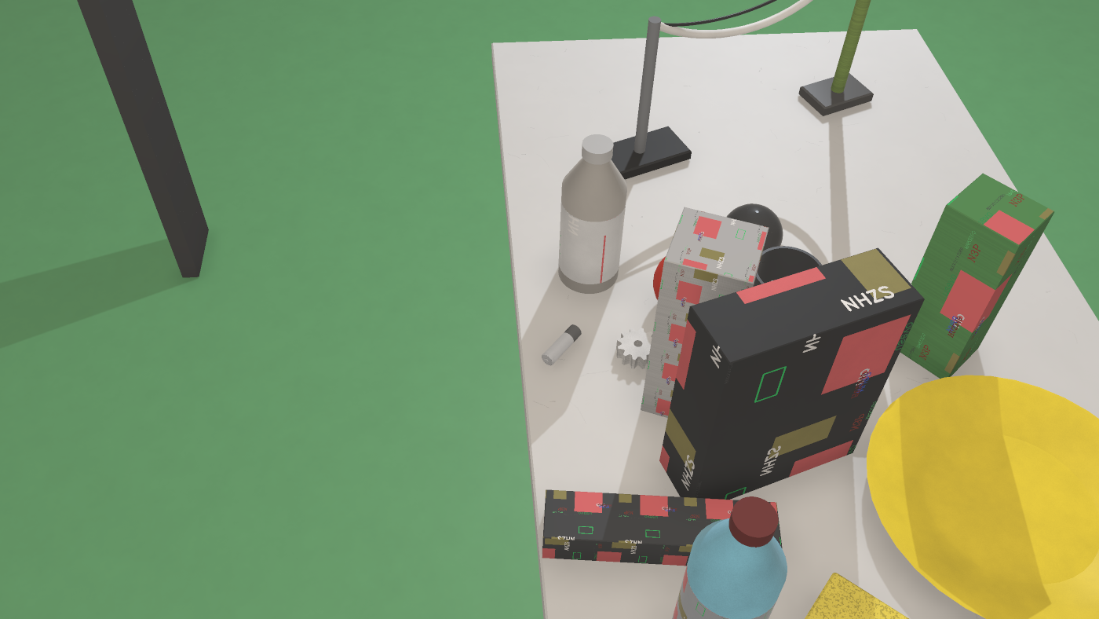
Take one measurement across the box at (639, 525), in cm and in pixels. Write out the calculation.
True size ≈ 5.6 cm
Edge pixels: (638, 562), (641, 495)
Apparent size = sqrt((641 - 638)^2 + (562 - 495)^2) = 67 px
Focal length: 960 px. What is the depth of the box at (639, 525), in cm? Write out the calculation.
Depth = focal length * true size / apparent size = 960 * 5.6 / 67 = 80.2 cm
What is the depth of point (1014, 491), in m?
0.875
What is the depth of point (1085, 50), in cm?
296.1
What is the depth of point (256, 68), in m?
2.800
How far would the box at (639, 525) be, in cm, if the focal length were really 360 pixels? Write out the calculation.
Depth = focal length * true size / apparent size = 360 * 5.6 / 67 = 30.1 cm
